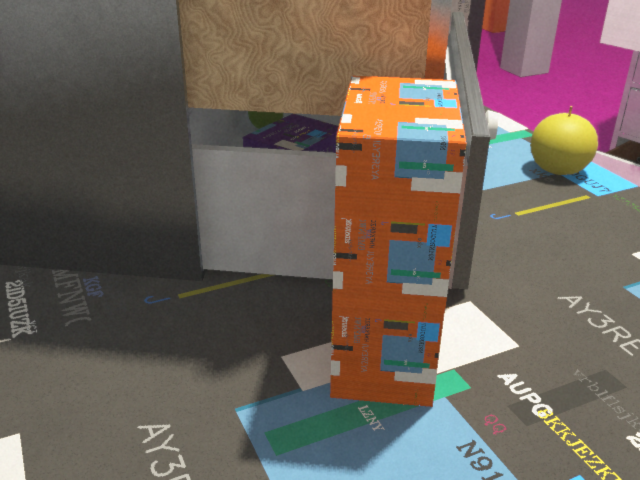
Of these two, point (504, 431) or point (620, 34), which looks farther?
point (620, 34)

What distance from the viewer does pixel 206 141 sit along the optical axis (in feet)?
2.19

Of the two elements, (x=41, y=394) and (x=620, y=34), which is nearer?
(x=41, y=394)

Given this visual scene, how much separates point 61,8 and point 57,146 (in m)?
0.10

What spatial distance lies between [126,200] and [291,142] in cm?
21.6

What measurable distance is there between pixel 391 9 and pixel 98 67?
0.639 feet

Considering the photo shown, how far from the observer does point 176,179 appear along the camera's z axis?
49.1cm

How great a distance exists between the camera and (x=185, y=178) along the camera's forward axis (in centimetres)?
49.0

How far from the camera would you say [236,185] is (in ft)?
1.64

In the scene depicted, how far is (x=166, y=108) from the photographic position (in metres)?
0.47

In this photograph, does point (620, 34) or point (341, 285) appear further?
point (620, 34)

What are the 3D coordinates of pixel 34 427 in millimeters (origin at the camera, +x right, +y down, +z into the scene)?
(-167, 110, 403)

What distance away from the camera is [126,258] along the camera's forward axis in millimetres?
533

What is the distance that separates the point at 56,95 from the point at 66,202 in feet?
0.27

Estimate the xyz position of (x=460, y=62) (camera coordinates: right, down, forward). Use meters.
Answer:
(0.122, -0.154, 0.597)

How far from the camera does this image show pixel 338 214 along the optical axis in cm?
35.9

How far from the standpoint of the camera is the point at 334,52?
441 millimetres
